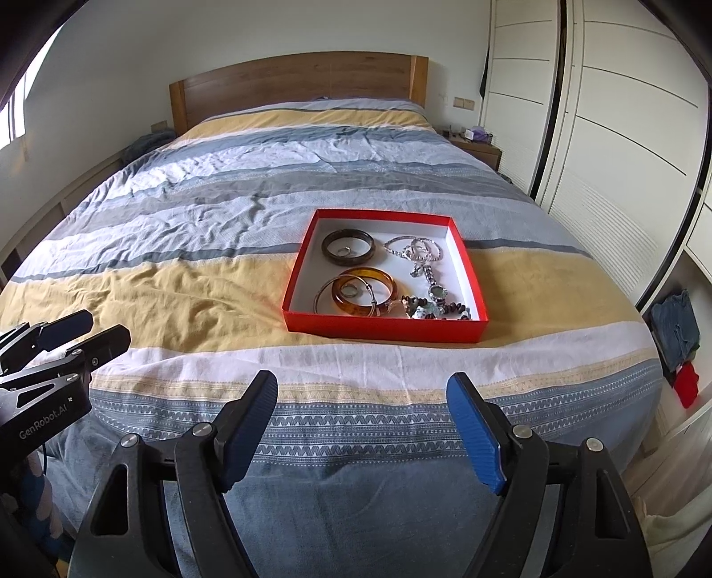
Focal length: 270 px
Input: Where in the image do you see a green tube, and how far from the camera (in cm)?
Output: not found
Input: Are the camera and the spot at (x=439, y=106) less than 300 centimeters apart? Answer yes or no.
Output: yes
